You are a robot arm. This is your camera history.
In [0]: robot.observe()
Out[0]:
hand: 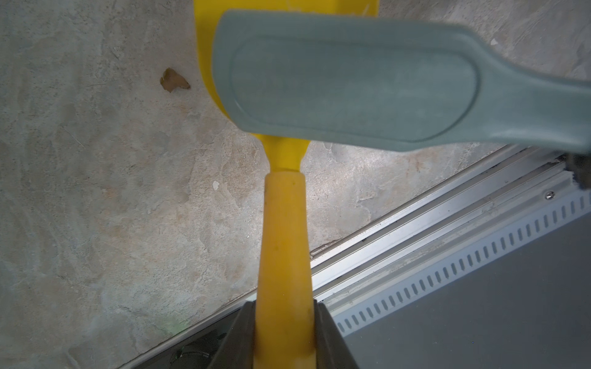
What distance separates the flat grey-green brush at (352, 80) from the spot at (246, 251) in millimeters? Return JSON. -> {"estimate_mm": 214}
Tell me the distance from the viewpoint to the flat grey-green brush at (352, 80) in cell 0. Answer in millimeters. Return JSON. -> {"estimate_mm": 63}
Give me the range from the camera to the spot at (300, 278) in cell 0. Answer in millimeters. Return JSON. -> {"estimate_mm": 76}
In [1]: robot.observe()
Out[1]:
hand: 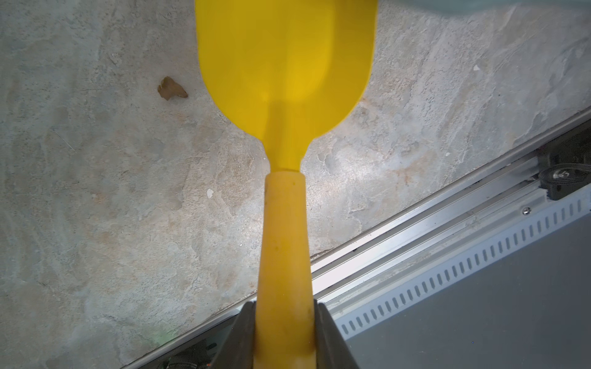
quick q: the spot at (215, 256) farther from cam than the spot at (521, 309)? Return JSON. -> {"estimate": false}
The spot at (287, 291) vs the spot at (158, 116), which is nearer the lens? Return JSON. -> {"estimate": "spot at (287, 291)"}
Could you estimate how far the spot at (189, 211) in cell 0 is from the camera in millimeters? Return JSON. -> {"estimate_mm": 223}
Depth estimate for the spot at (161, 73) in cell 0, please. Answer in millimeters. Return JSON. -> {"estimate_mm": 184}
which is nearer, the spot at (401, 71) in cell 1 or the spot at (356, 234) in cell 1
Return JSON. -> {"estimate": "spot at (401, 71) in cell 1"}
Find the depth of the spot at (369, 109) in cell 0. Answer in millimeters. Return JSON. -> {"estimate_mm": 65}
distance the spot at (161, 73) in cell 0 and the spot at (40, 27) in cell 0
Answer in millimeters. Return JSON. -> {"estimate_mm": 94}
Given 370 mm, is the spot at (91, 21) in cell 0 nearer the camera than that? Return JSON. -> {"estimate": true}
